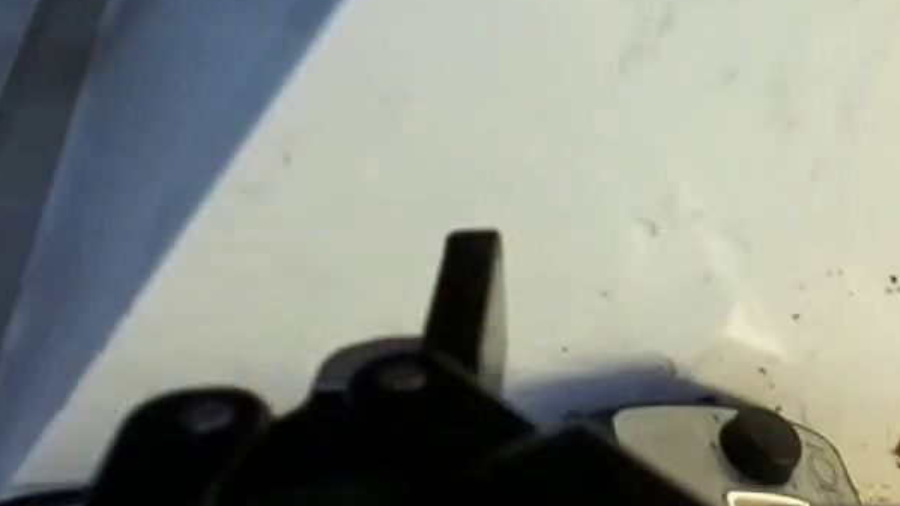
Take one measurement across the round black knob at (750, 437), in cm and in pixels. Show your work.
True size ~ 2.8 cm
Edges: (728, 420), (793, 469)
Apparent size = sqrt((793 - 728)**2 + (469 - 420)**2) = 81 px
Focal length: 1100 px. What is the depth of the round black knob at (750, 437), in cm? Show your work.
Distance from the camera = focal length * true size / apparent size = 1100 * 2.8 / 81 = 38.0 cm
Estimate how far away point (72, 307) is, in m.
0.420
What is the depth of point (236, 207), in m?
0.333
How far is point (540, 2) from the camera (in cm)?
31.7
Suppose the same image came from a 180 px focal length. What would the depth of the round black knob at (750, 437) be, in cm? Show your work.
Distance from the camera = focal length * true size / apparent size = 180 * 2.8 / 81 = 6.2 cm
